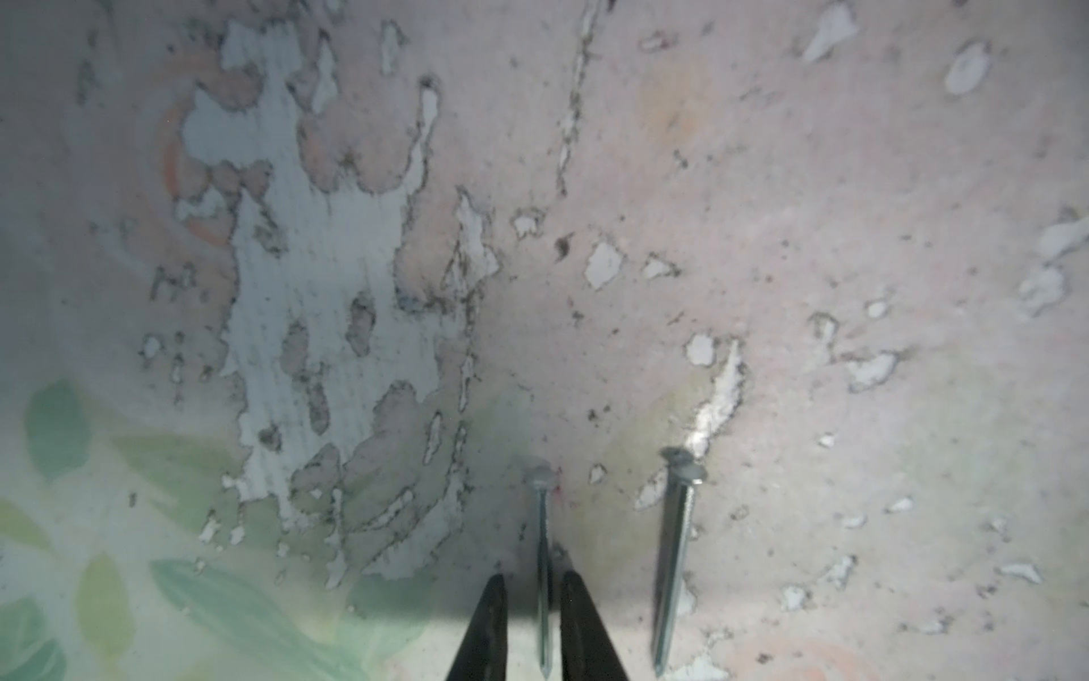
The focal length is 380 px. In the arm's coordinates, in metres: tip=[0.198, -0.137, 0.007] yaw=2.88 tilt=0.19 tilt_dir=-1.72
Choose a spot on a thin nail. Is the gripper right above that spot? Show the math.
Thin nail: pixel (543, 559)
Where the gripper would land: (532, 581)
Error right in the picture ~ 0.003 m
Error up in the picture ~ 0.007 m
Picture right, in the arm's axes = (cos(yaw), sin(yaw)) = (cos(2.88), sin(2.88)) = (-0.966, 0.259)
Picture up, in the arm's axes = (-sin(yaw), cos(yaw)) = (-0.259, -0.966)
Move = error right * picture right + error up * picture up = 0.003 * (-0.966, 0.259) + 0.007 * (-0.259, -0.966) = (-0.005, -0.006) m
New position = tip + move = (0.198, -0.137) + (-0.005, -0.006) = (0.193, -0.143) m
Length of the move = sqrt((-0.005)**2 + (-0.006)**2) = 0.008 m
Lined up (within 0.02 m)? 0.008 < 0.02, so yes
